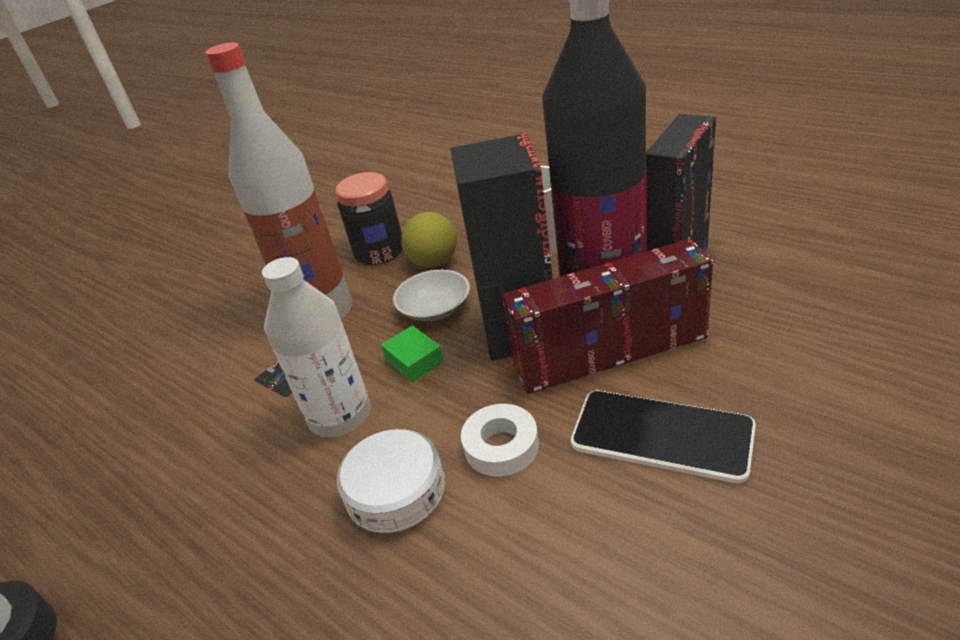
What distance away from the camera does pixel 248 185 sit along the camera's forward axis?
661 mm

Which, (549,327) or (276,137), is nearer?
(549,327)

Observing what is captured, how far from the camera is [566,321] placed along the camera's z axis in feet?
1.97

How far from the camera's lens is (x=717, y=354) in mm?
645

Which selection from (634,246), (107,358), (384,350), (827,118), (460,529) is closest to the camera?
(460,529)

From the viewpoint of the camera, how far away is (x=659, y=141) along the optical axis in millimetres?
661

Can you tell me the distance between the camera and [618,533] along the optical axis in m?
0.51

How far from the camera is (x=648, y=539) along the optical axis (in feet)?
1.66

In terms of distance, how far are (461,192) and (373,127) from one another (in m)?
0.71

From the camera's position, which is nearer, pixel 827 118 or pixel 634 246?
pixel 634 246

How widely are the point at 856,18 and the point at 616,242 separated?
3.253 ft

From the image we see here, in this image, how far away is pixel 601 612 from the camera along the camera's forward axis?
0.47m

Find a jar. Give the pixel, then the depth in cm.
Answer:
[369, 218], 81.1 cm

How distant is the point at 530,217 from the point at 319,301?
0.635ft

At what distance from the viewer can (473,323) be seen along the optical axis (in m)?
0.74

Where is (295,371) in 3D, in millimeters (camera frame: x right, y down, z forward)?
(-159, 44, 587)

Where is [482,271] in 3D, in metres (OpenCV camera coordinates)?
(0.002, -0.044, 0.618)

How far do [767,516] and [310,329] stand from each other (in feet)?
1.26
